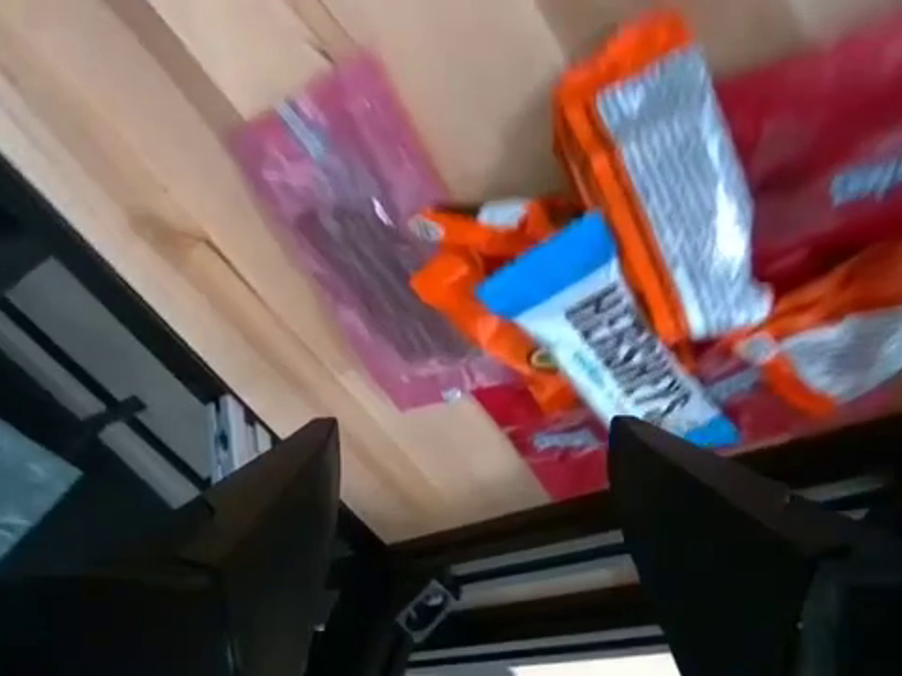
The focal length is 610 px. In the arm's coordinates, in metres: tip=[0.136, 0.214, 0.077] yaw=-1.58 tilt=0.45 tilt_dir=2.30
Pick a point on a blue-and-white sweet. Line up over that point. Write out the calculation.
Blue-and-white sweet: at (602, 357)
Where the gripper would land: (541, 292)
Offset right in the image: about 0.017 m
Offset up in the image: about -0.020 m
Image right, in the arm's axes = (cos(yaw), sin(yaw)) = (cos(-1.58), sin(-1.58)) = (-0.009, -1.000)
Image up, in the arm's axes = (-sin(yaw), cos(yaw)) = (1.000, -0.009)
Move = offset right * image right + offset up * image up = 0.017 * (-0.009, -1.000) + (-0.020) * (1.000, -0.009) = (-0.020, -0.017) m
Goal = tip + move = (0.136, 0.214) + (-0.020, -0.017) = (0.116, 0.197) m
Length of the move = sqrt((-0.020)^2 + (-0.017)^2) = 0.026 m
Lined up to begin with (within 0.02 m)? 0.026 >= 0.02, so no
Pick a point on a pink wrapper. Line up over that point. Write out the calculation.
Pink wrapper: at (357, 224)
Where the gripper would land: (541, 292)
Offset right in the image: about -0.063 m
Offset up in the image: about -0.008 m (as if seen from straight overhead; perspective puts the point's pixel above the landing spot)
Image right, in the arm's axes = (cos(yaw), sin(yaw)) = (cos(-1.58), sin(-1.58)) = (-0.009, -1.000)
Image up, in the arm's axes = (-sin(yaw), cos(yaw)) = (1.000, -0.009)
Move = offset right * image right + offset up * image up = -0.063 * (-0.009, -1.000) + (-0.008) * (1.000, -0.009) = (-0.007, 0.063) m
Goal = tip + move = (0.136, 0.214) + (-0.007, 0.063) = (0.129, 0.277) m
Length of the move = sqrt((-0.007)^2 + 0.063^2) = 0.063 m
Lined up to begin with (within 0.02 m)? 0.063 >= 0.02, so no
